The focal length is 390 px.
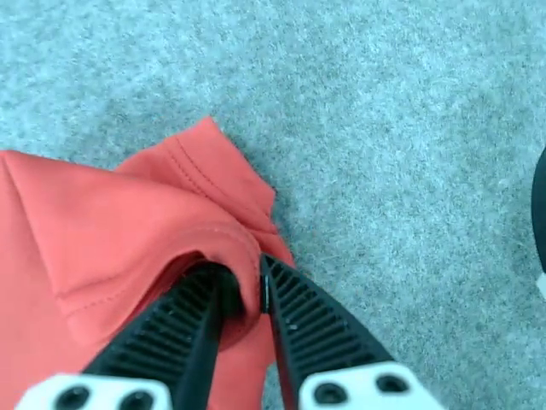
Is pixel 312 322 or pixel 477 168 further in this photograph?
pixel 477 168

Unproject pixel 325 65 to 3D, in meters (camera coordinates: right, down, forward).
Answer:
(0.039, -0.083, 0.240)

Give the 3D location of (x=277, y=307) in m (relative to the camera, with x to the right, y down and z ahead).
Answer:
(0.004, 0.028, 0.101)

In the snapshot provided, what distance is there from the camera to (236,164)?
189 millimetres

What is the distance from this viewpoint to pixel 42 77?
0.700 ft

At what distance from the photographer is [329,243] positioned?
22.1cm

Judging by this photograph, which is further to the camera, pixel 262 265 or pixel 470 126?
pixel 470 126

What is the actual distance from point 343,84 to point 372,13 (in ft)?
0.18

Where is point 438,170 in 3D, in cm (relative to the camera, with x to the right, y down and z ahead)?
(10.8, -1.8, 24.1)

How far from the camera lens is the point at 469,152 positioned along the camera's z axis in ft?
0.81

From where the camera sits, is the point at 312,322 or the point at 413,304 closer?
the point at 312,322

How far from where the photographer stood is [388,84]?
0.804 feet

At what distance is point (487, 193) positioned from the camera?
24.4 cm

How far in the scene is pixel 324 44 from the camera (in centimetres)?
24.3

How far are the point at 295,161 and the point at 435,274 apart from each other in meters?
0.11

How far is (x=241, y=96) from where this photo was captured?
228 millimetres

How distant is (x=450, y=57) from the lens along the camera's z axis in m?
0.26

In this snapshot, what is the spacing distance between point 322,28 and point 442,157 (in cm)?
11.0

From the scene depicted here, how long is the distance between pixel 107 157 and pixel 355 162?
0.14 meters

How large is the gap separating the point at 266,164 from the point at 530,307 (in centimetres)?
18.2

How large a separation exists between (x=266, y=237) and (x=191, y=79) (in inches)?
4.14
